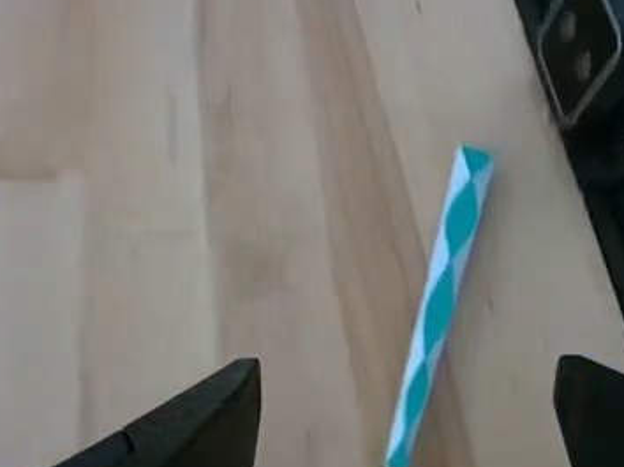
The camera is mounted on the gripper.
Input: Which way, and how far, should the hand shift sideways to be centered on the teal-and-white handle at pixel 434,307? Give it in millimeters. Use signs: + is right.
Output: 16
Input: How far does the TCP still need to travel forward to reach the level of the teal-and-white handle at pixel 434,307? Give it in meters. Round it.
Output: 0.08
